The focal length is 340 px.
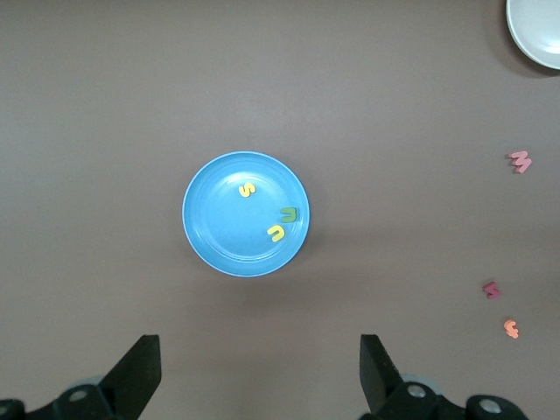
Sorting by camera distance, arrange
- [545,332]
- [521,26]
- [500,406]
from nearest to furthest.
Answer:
1. [500,406]
2. [521,26]
3. [545,332]

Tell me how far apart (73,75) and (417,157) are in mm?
556

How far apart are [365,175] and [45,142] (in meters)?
0.512

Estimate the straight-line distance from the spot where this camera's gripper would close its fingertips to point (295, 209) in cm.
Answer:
38.1

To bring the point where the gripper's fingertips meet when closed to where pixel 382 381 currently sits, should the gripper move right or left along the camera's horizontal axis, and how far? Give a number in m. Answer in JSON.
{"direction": "right", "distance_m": 0.044}

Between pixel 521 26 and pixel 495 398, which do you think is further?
pixel 521 26

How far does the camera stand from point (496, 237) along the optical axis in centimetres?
55.7

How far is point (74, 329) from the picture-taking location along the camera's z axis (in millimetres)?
577

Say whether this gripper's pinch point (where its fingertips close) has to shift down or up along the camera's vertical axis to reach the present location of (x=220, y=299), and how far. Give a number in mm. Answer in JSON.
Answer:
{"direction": "down", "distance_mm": 82}

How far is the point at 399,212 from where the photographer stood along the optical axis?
21.69 inches

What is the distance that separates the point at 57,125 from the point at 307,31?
41.9 cm

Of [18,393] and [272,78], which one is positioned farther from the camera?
[18,393]

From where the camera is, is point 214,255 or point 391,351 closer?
point 214,255

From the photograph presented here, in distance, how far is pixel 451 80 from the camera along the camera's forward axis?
52.4cm

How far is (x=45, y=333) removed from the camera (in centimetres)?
57.8

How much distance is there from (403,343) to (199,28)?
610mm

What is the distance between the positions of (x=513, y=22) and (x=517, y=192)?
257 mm

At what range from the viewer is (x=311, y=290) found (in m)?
0.568

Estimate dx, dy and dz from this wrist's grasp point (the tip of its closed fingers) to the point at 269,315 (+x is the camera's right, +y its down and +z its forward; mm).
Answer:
(-13, 110, 409)

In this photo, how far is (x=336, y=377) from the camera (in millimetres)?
589

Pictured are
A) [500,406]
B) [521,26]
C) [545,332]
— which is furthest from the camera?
[545,332]

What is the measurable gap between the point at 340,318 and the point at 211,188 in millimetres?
305

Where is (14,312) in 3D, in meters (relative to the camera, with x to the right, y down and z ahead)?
(-0.457, 0.169, 0.573)

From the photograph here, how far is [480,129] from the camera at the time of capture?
21.00 inches

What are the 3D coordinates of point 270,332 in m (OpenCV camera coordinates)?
(-0.020, 0.202, 0.578)

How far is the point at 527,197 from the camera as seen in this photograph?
54.8 cm

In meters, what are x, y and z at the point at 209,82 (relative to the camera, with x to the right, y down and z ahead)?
(-0.113, -0.203, 0.524)
